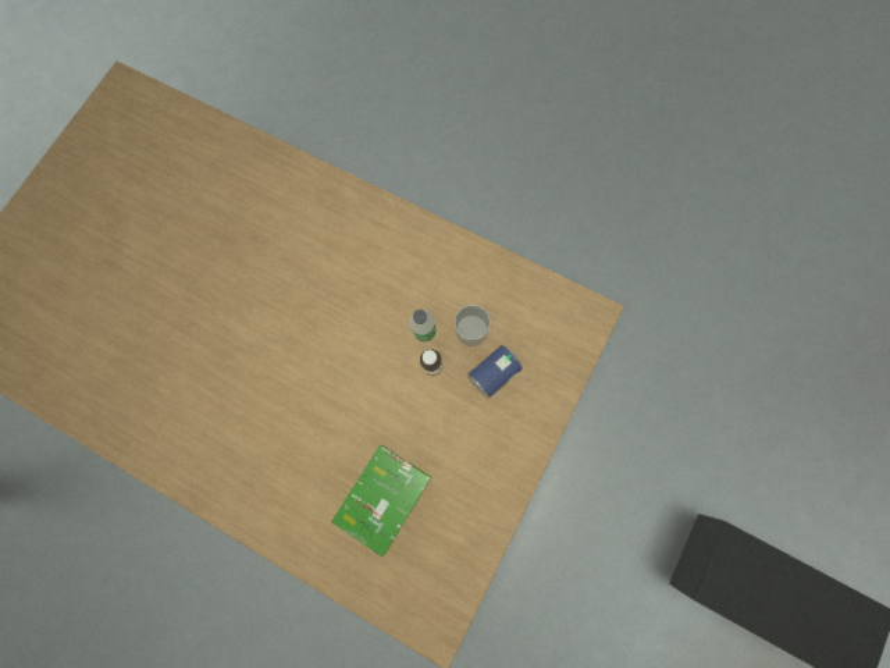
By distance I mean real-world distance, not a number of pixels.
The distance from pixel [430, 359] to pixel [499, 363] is 159 mm.
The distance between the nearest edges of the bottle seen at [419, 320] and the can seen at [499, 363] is 121 mm.
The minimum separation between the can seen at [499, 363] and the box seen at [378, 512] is 213 mm.
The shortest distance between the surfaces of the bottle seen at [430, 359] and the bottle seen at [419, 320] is 34 mm.
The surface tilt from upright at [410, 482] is 90°.
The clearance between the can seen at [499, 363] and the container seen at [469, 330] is 37 mm.
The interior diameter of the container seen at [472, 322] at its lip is 77 mm.
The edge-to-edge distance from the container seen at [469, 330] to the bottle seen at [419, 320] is 45 mm.
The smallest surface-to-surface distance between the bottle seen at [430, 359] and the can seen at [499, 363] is 61 mm.
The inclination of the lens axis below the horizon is 77°.
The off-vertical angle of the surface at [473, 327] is 90°.
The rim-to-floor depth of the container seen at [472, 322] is 82 mm.
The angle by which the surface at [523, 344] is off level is 0°.
